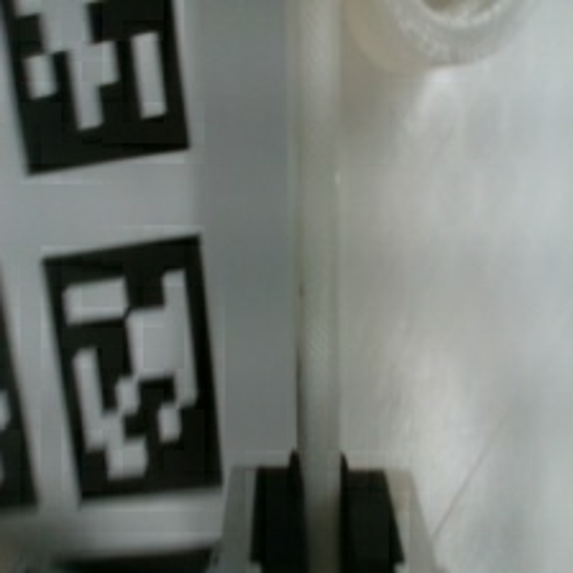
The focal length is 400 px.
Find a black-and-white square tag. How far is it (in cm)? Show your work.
Location: (131, 331)
Endpoints: (66, 377), (211, 361)
Size in pixels = √((211 − 66)² + (377 − 361)²) = 146 px
Physical size ≈ 4.5 cm
Distance from the camera = focal length × physical size / size in pixels = 400 × 4.5 / 146 = 12.3 cm
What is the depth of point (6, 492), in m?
0.132
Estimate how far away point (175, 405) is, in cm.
12.6
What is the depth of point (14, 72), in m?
0.112
